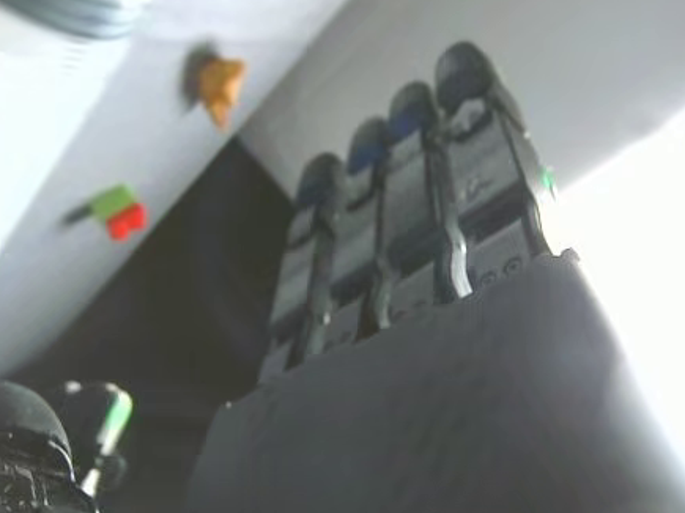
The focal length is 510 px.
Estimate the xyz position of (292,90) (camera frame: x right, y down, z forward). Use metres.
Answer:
(-0.061, -0.203, 0.616)

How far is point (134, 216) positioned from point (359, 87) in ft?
1.000

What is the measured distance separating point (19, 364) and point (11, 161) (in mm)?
669

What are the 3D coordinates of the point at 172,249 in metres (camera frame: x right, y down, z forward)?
(-0.223, -0.010, 0.668)

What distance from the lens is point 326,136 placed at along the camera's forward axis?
0.636 meters

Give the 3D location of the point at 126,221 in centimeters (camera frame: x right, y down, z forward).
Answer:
(-17.5, -2.9, 41.1)

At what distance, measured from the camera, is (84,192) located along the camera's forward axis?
0.381 metres

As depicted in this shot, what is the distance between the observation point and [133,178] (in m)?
0.427

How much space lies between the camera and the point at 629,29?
18.39 inches

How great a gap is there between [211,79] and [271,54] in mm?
81

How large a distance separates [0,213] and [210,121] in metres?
0.279

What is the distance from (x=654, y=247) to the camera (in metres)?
0.579

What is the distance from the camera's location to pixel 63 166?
32.1 centimetres

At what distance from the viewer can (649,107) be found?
1.644ft

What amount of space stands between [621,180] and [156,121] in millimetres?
471

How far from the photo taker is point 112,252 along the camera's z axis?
57.0 cm

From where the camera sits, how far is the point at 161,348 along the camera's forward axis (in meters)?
0.710

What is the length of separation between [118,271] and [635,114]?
2.107 feet
